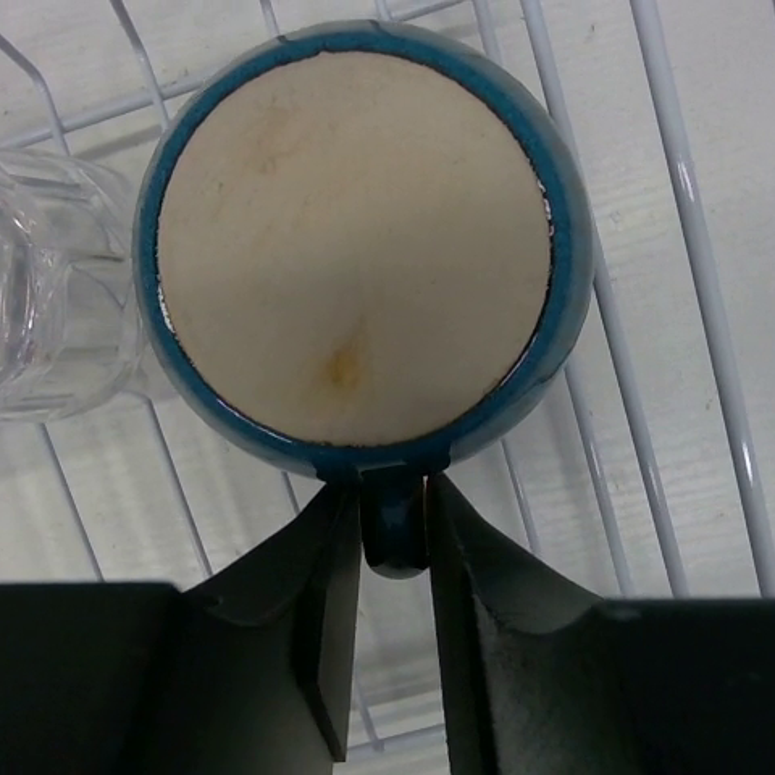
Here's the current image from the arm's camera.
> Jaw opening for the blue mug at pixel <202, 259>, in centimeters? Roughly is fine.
I'd put it at 7 centimeters.
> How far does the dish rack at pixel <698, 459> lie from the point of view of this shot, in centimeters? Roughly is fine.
19 centimeters.
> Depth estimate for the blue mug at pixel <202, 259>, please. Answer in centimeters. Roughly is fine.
I'd say 10 centimeters.
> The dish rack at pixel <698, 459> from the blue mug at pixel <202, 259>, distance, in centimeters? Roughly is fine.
About 15 centimeters, straight-line.
